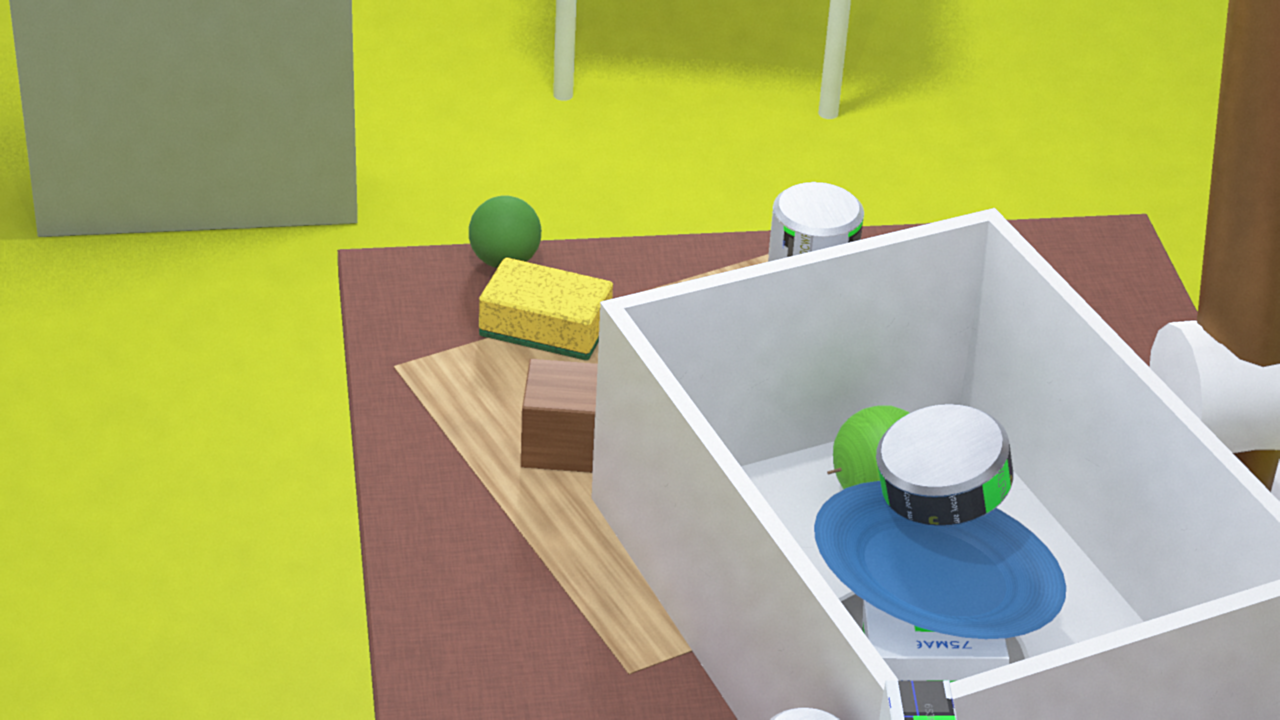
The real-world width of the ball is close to 0.2 feet.
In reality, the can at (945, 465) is 0.3 feet wide.
